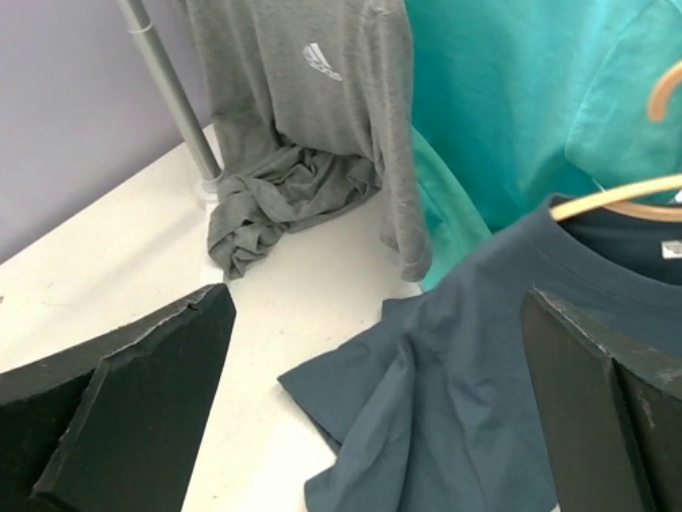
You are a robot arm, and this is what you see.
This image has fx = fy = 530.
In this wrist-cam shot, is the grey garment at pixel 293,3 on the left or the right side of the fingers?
The grey garment at pixel 293,3? left.

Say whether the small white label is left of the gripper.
no

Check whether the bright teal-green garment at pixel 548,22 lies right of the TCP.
yes

